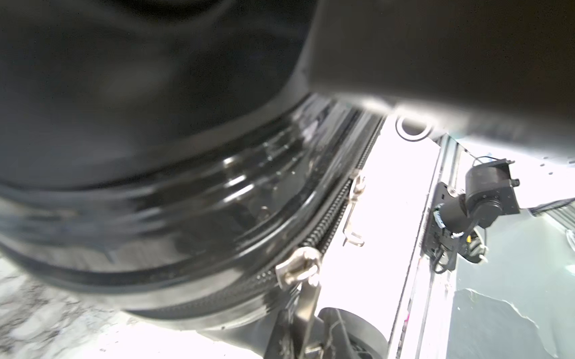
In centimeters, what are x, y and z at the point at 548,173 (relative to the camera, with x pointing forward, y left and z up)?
(29.7, -36.8, 0.8)

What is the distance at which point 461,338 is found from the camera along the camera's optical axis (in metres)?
0.35

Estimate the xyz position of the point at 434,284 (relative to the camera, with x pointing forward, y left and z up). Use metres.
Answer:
(0.389, -0.268, -0.180)

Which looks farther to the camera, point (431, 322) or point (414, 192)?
point (414, 192)

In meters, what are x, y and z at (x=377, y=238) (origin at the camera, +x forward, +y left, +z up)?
(0.401, -0.167, -0.101)

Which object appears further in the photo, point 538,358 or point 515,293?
point 515,293

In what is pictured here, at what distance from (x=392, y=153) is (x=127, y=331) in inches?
21.65

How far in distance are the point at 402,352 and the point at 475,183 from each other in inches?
11.14

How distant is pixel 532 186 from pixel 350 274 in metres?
0.29

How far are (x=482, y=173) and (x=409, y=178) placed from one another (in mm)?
146

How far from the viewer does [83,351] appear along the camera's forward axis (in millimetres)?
232

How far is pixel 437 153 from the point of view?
1.921 ft

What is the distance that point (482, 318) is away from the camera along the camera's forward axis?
382mm

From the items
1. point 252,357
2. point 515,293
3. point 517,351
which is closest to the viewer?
point 252,357

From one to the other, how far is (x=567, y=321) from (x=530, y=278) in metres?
0.10

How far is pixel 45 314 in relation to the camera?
23.9 centimetres

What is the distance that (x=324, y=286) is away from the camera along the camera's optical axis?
33.0 cm

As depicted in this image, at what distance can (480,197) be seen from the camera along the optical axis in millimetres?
352

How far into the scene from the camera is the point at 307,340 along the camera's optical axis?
0.242ft

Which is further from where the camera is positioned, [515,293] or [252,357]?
[515,293]

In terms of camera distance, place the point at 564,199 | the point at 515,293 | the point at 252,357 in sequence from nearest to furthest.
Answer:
the point at 252,357 → the point at 564,199 → the point at 515,293

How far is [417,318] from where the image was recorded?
0.35 m

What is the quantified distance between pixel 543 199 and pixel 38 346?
628 mm
